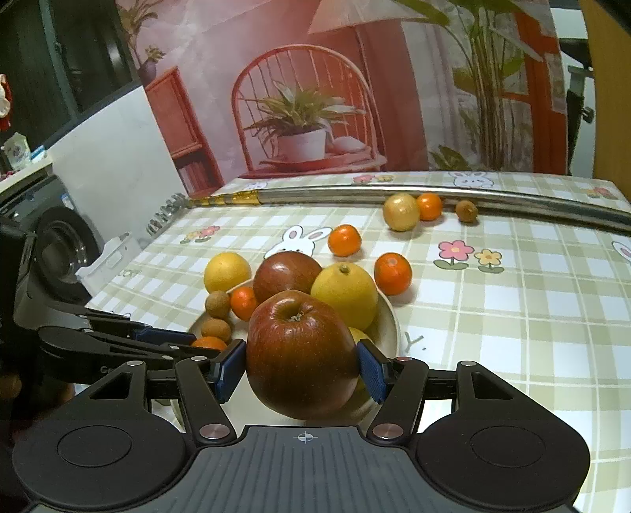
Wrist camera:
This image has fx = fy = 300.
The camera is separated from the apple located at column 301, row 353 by 114 millimetres.
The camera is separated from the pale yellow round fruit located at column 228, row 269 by 305 millimetres.
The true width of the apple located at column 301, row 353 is 48 millimetres.
